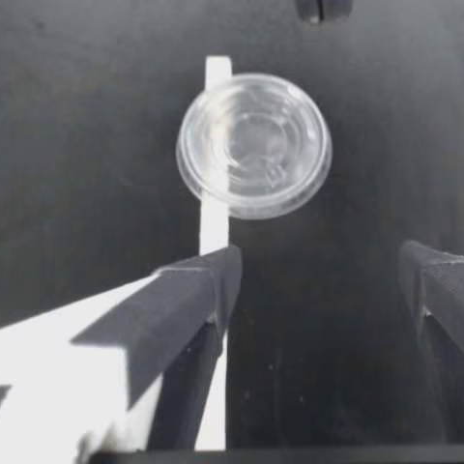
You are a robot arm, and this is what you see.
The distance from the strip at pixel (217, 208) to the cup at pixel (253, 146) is 24 mm.
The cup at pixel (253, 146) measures 52 mm across.
